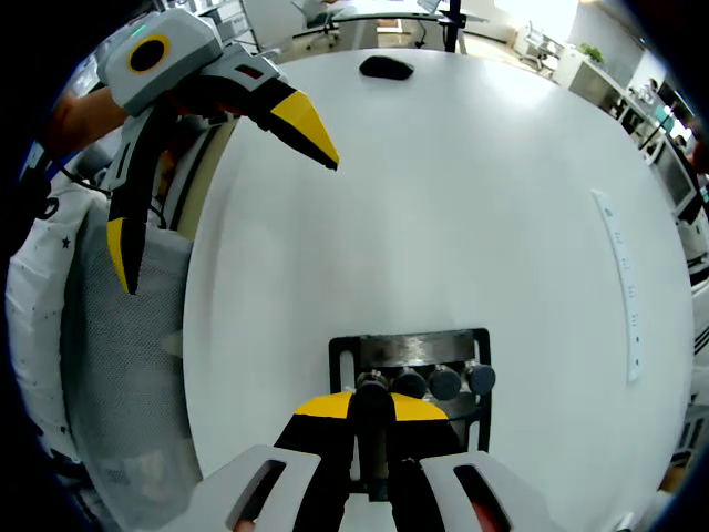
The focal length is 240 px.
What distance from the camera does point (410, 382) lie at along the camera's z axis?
0.122 metres

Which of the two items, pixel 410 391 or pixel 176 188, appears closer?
pixel 410 391

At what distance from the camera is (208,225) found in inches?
9.36

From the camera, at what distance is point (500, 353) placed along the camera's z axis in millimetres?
182

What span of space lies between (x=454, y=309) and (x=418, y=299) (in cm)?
3.4

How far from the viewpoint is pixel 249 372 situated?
0.193 meters

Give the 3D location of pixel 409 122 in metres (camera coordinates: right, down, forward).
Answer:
(0.058, -0.215, 0.255)

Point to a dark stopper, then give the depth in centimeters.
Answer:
[372,390], 11.8 centimeters

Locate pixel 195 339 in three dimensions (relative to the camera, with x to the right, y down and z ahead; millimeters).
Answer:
(-187, 61, 204)

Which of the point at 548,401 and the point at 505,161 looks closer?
the point at 548,401

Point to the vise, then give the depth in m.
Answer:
(410,346), 0.149 m

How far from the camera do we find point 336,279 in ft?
0.684

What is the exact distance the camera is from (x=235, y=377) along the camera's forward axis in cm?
19.2

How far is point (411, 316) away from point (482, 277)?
7.7 cm

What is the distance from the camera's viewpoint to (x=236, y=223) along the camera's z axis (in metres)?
0.234

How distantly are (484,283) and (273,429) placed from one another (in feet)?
0.790

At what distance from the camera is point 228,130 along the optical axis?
1.316 meters

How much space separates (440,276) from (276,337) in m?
0.158

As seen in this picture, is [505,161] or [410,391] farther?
[505,161]
